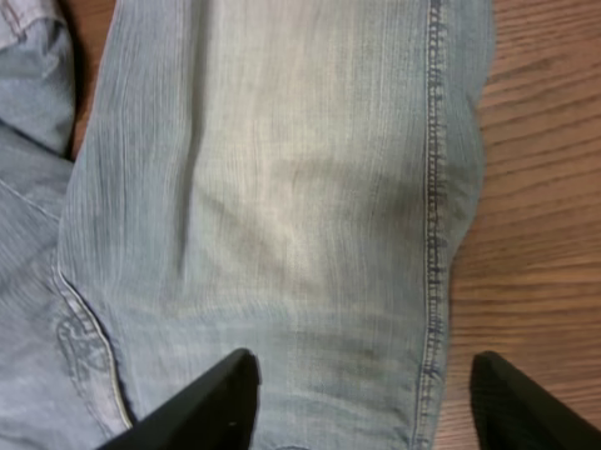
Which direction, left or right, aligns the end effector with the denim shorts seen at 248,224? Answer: Left
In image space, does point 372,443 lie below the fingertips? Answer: Yes
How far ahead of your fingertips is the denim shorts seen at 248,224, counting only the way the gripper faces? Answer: 17.0 centimeters
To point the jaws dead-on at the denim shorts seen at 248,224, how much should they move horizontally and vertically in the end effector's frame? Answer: 7.6 centimeters left, 4.0 centimeters down
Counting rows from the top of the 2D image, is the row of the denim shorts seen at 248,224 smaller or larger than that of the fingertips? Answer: Smaller
